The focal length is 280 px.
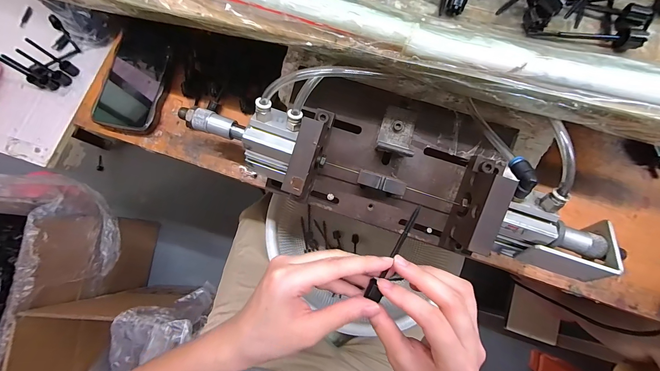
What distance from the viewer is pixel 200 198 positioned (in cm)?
123.1

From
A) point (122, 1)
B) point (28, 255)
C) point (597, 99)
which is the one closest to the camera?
point (597, 99)

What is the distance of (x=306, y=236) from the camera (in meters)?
0.627

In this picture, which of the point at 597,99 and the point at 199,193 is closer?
the point at 597,99

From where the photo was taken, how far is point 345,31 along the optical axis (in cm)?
23.0

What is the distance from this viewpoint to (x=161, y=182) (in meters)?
1.150

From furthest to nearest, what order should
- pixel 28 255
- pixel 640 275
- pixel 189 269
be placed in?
pixel 189 269 → pixel 28 255 → pixel 640 275

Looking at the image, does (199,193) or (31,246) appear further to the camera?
(199,193)

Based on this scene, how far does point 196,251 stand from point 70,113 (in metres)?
0.969

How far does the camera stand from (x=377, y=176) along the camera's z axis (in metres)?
0.291

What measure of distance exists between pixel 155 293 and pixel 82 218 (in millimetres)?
284

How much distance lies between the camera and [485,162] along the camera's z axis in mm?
287

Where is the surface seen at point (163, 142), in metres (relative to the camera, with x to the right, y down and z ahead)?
(-0.216, -0.056, 0.368)

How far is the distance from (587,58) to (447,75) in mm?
104

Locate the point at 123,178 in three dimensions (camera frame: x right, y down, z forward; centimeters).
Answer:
(-80.9, -2.6, 111.6)

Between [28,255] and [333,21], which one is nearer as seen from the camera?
[333,21]

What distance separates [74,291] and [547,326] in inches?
50.22

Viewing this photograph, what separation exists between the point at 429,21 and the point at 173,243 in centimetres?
127.1

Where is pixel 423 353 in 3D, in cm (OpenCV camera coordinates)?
(7.2, 13.0, 22.0)

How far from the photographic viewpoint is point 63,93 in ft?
1.266

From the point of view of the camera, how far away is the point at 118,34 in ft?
1.265

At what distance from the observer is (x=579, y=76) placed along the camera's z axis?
0.715 feet
